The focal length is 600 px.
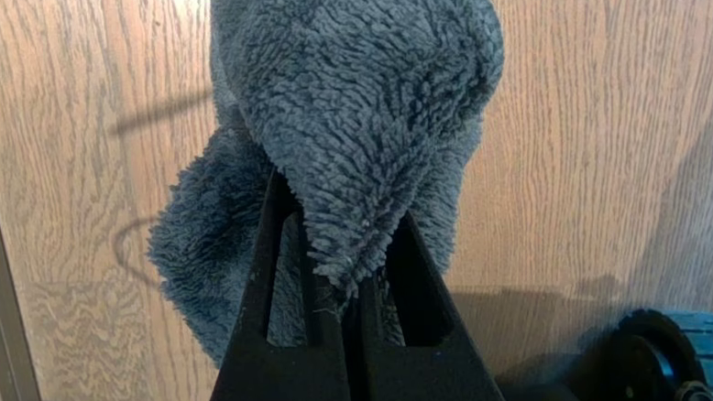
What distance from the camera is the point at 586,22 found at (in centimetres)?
47.2

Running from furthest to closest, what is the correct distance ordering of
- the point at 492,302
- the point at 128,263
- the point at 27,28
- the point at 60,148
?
the point at 492,302
the point at 128,263
the point at 60,148
the point at 27,28

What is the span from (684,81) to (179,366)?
0.51 m

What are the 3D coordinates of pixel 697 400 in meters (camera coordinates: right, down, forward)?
(0.221, 0.131, 0.421)

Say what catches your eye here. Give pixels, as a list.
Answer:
- cloth [350, 66]

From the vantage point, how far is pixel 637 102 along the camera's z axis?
19.81 inches

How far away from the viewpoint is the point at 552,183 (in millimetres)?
527

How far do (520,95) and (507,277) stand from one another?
16.9 cm

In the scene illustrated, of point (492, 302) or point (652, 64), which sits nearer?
point (652, 64)

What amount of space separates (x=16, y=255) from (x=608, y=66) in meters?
0.52

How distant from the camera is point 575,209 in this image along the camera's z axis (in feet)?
1.77

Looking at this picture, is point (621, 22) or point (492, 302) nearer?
point (621, 22)

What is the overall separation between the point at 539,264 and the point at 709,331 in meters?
0.13

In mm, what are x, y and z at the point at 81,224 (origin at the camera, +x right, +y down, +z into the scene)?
(-242, 22, 501)

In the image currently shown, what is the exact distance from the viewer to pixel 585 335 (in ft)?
1.96

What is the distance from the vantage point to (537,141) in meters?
0.51

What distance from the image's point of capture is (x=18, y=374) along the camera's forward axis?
1.749 feet

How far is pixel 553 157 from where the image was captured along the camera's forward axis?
51.7cm
